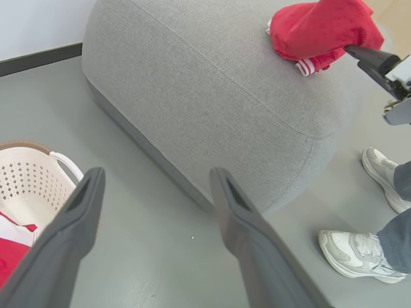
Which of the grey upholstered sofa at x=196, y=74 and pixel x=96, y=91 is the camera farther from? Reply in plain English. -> Looks like pixel x=96, y=91.
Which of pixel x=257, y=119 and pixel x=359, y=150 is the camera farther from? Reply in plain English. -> Looks like pixel x=359, y=150.
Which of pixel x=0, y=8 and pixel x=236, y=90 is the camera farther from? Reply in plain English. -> Looks like pixel x=0, y=8.
